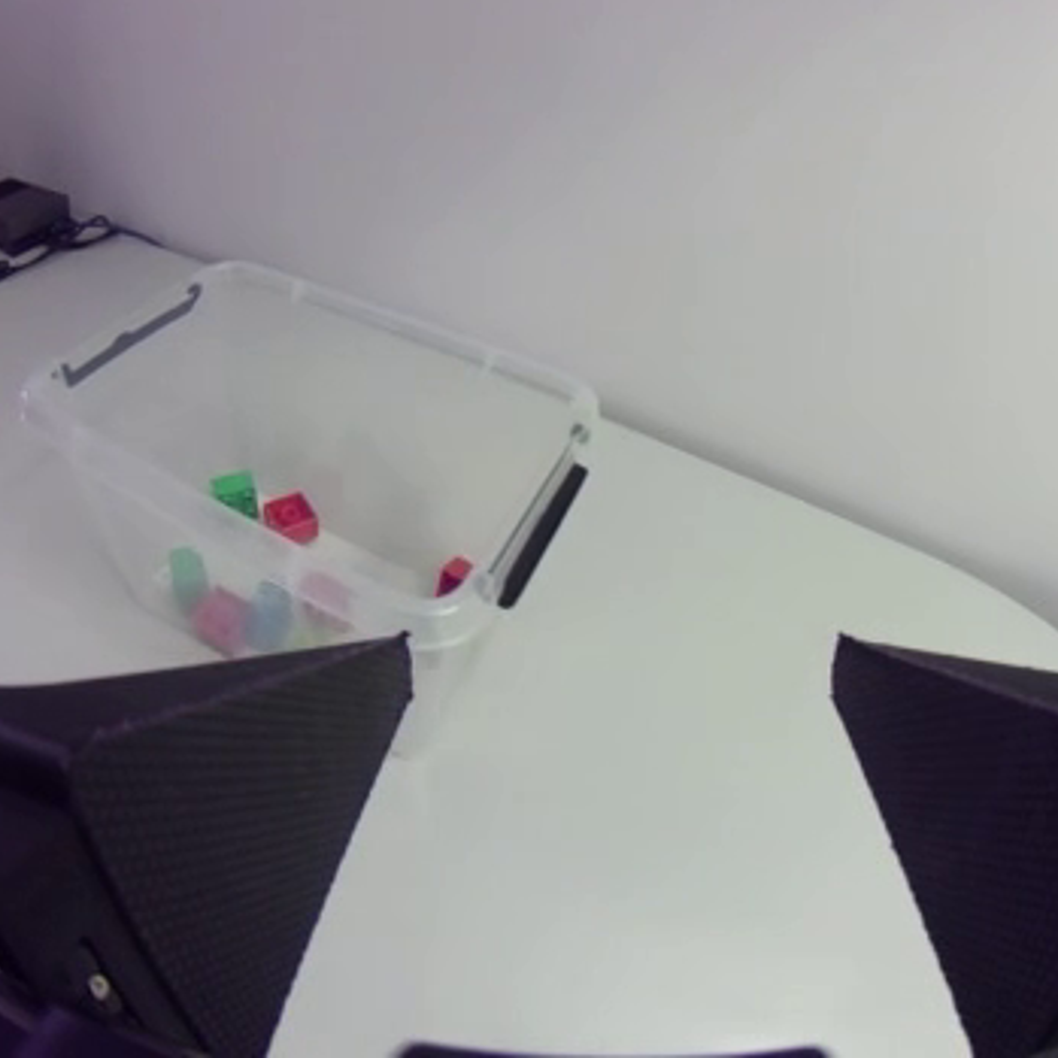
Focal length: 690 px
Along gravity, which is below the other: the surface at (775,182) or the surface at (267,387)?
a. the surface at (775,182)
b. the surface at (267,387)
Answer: b. the surface at (267,387)
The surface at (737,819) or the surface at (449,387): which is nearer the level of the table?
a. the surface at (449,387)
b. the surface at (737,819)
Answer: b. the surface at (737,819)
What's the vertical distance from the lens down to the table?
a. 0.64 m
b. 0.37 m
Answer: b. 0.37 m
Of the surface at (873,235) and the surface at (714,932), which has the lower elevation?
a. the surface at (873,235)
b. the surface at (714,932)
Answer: b. the surface at (714,932)
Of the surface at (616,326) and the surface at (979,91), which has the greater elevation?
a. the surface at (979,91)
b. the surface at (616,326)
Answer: a. the surface at (979,91)
